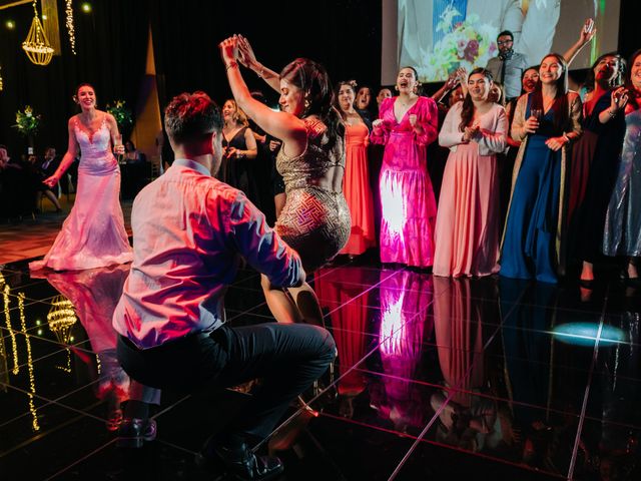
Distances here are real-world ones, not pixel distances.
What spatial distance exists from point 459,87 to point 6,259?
5477 mm

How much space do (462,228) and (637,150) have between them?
5.26 feet

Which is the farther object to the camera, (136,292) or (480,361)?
(480,361)

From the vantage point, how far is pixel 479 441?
7.27ft

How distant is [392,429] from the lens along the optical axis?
7.60 feet

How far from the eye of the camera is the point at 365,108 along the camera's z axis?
6.49 m

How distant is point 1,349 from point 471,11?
711 cm

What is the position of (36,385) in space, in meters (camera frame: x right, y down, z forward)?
(-1.44, 0.74, 2.79)

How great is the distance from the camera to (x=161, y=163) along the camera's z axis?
42.0ft

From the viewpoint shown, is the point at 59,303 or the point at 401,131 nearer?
the point at 59,303

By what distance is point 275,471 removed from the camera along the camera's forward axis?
199 cm

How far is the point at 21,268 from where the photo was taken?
555 cm

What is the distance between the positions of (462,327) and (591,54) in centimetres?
538

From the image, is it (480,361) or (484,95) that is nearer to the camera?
(480,361)

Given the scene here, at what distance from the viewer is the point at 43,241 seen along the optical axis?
7.23m

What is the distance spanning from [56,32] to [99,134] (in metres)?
2.36

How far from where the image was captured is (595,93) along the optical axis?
4.96 metres

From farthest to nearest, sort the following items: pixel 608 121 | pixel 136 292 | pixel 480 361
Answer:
pixel 608 121, pixel 480 361, pixel 136 292

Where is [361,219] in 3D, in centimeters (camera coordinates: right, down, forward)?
(43, -22, 587)

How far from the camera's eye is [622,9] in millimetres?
6945

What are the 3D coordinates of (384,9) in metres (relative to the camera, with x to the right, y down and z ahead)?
(0.99, -3.59, 8.54)

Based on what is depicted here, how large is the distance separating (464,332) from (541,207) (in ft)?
5.73

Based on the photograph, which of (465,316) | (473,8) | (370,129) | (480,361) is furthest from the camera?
(473,8)
